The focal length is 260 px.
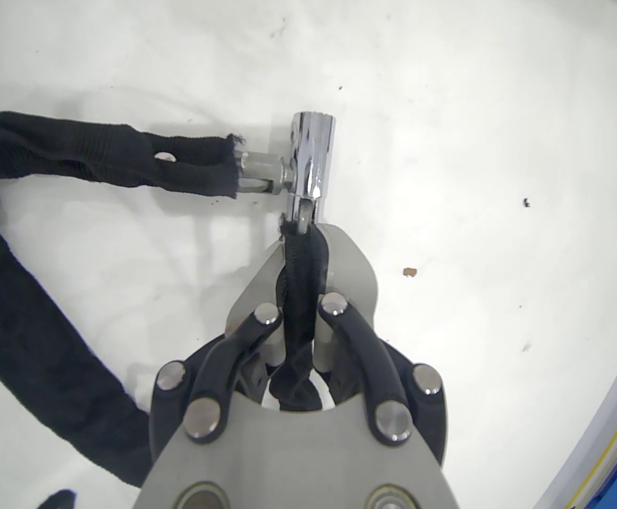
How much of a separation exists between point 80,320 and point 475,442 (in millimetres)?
313

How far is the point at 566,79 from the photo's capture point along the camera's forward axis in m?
0.136

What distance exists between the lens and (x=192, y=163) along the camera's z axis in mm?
99

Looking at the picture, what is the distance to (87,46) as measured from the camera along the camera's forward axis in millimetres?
89

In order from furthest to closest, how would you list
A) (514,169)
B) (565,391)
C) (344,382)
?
(565,391), (514,169), (344,382)

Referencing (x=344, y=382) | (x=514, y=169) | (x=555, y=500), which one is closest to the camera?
(x=344, y=382)

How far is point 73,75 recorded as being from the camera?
91 millimetres

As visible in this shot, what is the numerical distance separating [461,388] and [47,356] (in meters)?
0.257

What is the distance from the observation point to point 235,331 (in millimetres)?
84

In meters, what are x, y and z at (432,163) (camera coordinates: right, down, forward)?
(0.065, -0.049, 0.134)

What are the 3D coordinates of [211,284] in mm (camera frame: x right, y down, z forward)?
(-50, 16, 129)

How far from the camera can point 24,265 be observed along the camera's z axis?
0.108 metres

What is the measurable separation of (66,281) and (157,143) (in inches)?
3.15

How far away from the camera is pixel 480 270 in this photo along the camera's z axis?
0.163 meters

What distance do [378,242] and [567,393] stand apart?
0.916ft

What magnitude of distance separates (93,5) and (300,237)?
0.403ft

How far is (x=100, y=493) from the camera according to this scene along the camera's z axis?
15.5 centimetres

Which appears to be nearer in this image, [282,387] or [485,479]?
[282,387]

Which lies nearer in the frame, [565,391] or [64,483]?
[64,483]

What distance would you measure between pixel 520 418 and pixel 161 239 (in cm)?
33.2

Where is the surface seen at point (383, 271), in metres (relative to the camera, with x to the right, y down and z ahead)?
(0.042, 0.010, 0.148)

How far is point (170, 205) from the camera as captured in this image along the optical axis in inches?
4.47

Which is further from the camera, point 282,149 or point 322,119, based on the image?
point 282,149
